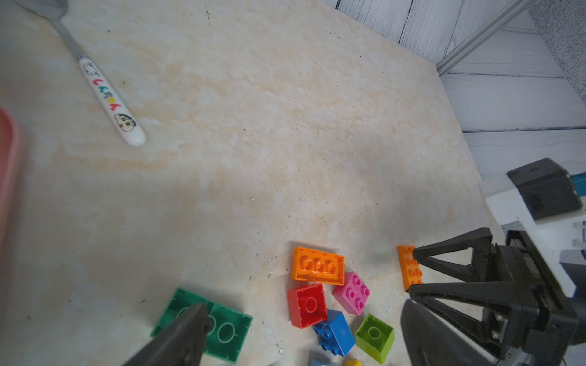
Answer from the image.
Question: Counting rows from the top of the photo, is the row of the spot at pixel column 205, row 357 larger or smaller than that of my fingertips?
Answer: The row number is larger for the spot at pixel column 205, row 357.

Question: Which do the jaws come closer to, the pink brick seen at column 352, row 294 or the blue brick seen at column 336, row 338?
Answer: The blue brick — that one's closer.

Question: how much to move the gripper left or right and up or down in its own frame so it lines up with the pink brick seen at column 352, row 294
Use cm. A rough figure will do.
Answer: To line the gripper up with the pink brick seen at column 352, row 294 in its own frame, it should move 6 cm to the right and 11 cm down.

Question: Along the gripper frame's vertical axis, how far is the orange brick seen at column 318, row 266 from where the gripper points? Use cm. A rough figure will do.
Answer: The up/down offset of the orange brick seen at column 318, row 266 from the tool axis, in the tool frame, is 8 cm down.

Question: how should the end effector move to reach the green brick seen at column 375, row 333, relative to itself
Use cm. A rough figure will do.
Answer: 8 cm to the right, 14 cm down and 8 cm forward to get there.

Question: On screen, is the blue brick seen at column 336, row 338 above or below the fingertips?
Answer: The blue brick seen at column 336, row 338 appears below the fingertips in the camera image.

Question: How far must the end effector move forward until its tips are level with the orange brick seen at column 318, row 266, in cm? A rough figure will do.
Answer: About 11 cm along the axis.

